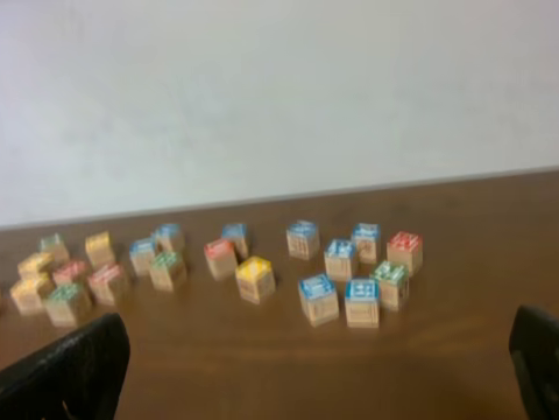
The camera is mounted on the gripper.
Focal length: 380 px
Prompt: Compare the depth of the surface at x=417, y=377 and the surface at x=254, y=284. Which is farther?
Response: That's the surface at x=254, y=284.

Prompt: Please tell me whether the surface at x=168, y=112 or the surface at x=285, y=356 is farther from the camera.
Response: The surface at x=168, y=112 is further away.

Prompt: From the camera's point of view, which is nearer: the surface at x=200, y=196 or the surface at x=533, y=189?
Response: The surface at x=533, y=189 sits closer.

